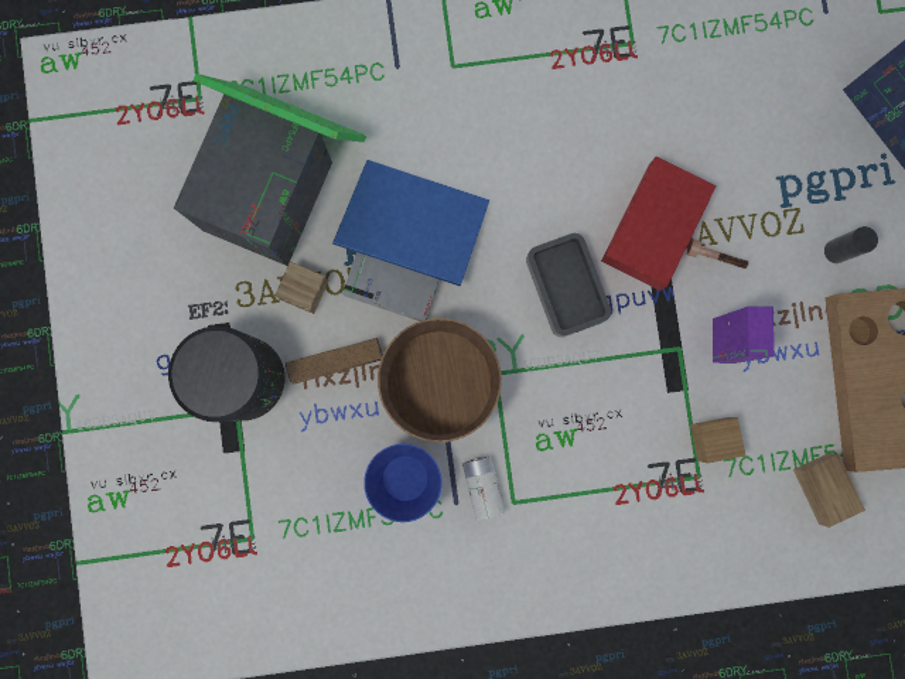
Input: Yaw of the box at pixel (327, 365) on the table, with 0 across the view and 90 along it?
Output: roughly 15°
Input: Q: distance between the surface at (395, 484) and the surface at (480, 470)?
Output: roughly 7.7 cm
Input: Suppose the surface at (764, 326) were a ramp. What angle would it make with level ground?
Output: roughly 0°
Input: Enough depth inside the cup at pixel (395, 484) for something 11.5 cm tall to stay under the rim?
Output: nope
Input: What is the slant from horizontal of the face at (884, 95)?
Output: roughly 90°
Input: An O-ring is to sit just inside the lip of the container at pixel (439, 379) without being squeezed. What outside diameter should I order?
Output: roughly 9.6 cm
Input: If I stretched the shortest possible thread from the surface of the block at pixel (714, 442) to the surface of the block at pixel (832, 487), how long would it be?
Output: roughly 5.3 cm
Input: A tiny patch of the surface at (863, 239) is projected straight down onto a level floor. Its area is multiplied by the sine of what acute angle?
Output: roughly 90°
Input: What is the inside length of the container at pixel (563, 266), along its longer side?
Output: roughly 7.2 cm
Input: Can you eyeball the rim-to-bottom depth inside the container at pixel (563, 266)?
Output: roughly 1.6 cm
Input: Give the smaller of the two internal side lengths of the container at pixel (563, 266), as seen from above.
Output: roughly 4.2 cm
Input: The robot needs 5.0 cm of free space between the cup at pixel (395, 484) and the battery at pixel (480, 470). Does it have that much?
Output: nope
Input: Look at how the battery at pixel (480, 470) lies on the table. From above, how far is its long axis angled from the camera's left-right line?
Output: roughly 76°
